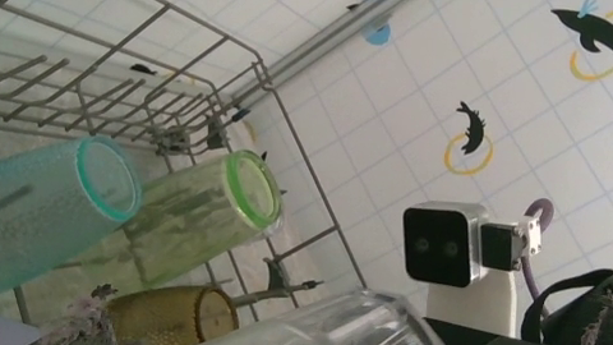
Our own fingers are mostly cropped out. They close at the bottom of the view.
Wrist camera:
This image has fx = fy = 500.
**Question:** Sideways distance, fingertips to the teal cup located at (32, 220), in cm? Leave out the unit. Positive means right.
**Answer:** -18.1

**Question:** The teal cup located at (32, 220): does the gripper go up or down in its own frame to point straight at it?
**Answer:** down

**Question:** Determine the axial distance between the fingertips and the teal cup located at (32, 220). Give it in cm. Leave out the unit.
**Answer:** 16.4

